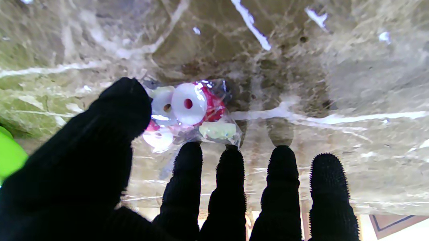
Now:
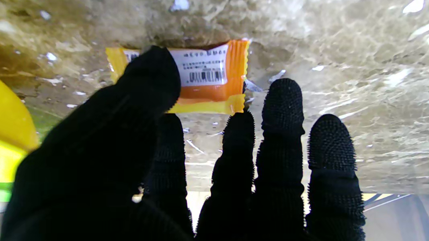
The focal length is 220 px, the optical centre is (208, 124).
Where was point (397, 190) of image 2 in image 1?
out of view
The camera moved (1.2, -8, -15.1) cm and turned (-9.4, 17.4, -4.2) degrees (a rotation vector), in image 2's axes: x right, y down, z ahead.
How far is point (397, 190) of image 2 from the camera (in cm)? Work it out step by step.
Match in image 1: out of view, so can't triangulate
Depth by eye ≈ 43.2 cm
